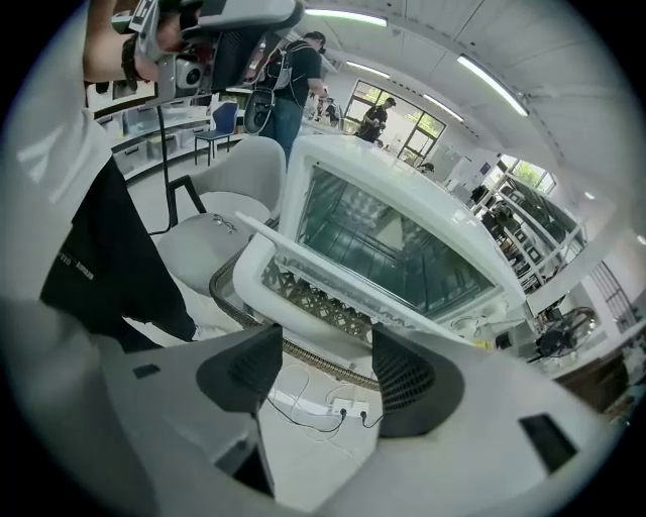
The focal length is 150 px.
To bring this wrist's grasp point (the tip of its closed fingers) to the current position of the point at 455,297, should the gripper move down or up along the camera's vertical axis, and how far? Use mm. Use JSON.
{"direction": "down", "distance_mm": 31}

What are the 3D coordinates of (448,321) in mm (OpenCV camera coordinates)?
(236, 132, 230)

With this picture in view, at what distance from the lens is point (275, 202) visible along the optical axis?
1.911 ft

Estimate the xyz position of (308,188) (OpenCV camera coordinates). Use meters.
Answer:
(-0.023, -0.086, 0.194)

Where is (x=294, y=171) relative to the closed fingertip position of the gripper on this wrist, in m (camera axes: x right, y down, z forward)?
(-0.030, -0.149, 0.060)

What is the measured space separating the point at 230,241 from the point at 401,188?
0.641 metres

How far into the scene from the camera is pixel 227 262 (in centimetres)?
30.4

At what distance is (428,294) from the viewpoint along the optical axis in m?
0.312

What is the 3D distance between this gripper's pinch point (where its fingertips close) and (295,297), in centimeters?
22.8

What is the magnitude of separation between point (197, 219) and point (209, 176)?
0.679 ft

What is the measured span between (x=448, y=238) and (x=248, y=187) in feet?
2.436

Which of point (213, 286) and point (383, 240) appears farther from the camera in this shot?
point (383, 240)

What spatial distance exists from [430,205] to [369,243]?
33.8 cm

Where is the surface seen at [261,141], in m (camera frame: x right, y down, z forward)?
(-0.262, -0.459, 0.526)

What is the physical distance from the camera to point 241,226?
0.647 meters

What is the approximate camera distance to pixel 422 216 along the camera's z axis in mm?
146

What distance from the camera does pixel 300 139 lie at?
0.468 ft

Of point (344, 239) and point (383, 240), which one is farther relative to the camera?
point (344, 239)

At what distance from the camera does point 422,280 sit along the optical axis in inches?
14.33

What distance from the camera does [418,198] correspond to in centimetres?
14.1

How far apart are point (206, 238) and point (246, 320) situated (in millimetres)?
484

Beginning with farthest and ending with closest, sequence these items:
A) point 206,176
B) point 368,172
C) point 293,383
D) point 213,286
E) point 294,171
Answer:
point 293,383
point 206,176
point 213,286
point 294,171
point 368,172

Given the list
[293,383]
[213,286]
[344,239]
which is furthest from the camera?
[293,383]

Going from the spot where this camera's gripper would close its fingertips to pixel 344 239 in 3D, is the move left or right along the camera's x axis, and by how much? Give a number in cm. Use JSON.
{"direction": "right", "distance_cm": 6.6}

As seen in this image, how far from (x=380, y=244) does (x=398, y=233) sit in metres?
0.126

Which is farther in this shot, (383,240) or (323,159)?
(383,240)

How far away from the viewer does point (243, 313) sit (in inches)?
10.00
